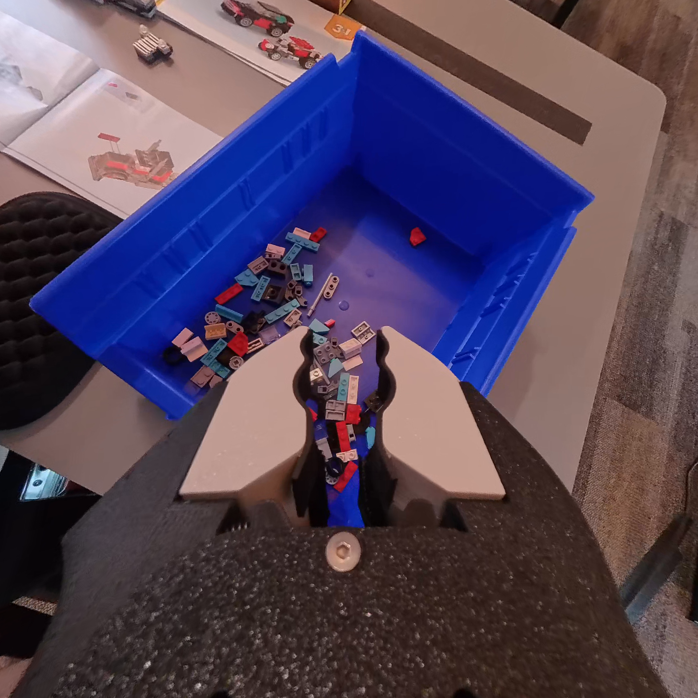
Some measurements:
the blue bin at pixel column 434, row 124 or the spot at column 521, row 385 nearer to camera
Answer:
the blue bin at pixel column 434, row 124
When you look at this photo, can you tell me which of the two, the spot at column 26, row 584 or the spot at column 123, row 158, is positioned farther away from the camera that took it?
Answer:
the spot at column 26, row 584
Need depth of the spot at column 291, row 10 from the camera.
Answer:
347 millimetres
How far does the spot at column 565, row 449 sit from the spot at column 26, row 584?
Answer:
574 millimetres
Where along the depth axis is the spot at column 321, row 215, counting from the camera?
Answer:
289 millimetres
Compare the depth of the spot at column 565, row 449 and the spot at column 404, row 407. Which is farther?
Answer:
the spot at column 565, row 449
